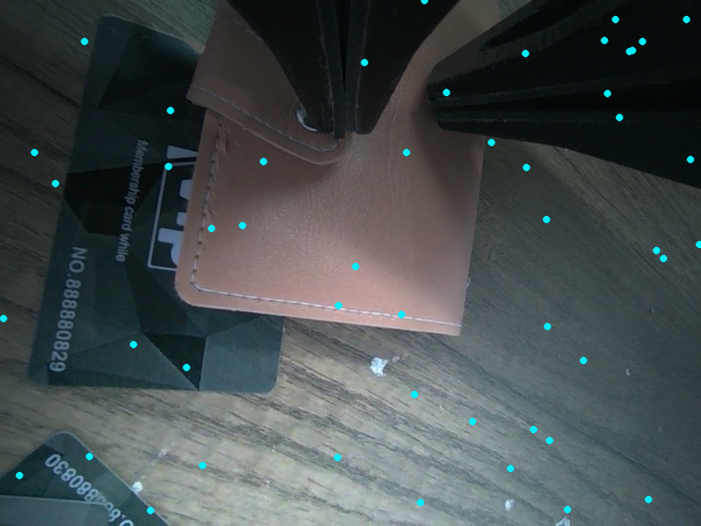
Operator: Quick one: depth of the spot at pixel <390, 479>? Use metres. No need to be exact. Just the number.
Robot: 0.12
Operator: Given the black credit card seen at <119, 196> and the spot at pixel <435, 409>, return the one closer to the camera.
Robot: black credit card seen at <119, 196>
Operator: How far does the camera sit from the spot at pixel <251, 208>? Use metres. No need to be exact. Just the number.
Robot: 0.09
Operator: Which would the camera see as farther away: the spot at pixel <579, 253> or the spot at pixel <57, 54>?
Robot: spot at pixel <579, 253>
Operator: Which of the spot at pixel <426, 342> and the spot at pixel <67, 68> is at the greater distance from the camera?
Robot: spot at pixel <426, 342>
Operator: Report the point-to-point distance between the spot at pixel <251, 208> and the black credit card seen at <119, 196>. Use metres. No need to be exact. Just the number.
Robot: 0.03
